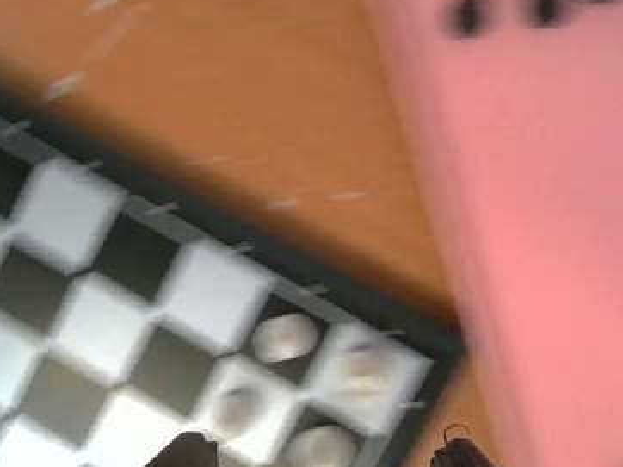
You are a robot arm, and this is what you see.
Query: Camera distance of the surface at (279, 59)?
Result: Looks like 26.0 cm.
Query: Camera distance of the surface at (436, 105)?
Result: Looks like 25.1 cm.
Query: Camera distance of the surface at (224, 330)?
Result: Looks like 25.2 cm.
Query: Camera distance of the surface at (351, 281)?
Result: Looks like 24.7 cm.
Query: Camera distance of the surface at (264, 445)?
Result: Looks like 25.2 cm.
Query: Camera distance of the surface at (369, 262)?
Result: Looks like 26.0 cm.
